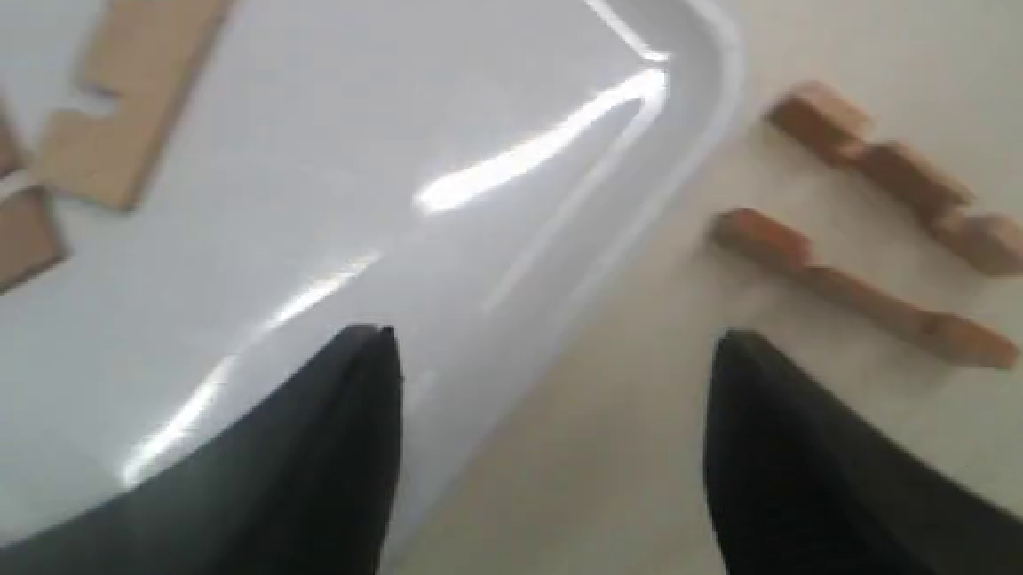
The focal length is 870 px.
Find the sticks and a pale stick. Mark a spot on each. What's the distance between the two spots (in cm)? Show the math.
Sticks: at (865, 290), depth ≈ 22.4 cm
Pale stick: at (151, 47), depth ≈ 21.4 cm
Difference in the image plane ≈ 18.7 cm
Depth difference = 22.4 - 21.4 = 1.0 cm
Straight-line distance = sqrt(difference in the image plane^2 + depth difference^2) = sqrt(18.7^2 + 1.0^2) = 18.7 cm
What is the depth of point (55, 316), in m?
0.21
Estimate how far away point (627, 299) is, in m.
0.22
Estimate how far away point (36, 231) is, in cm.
20.8
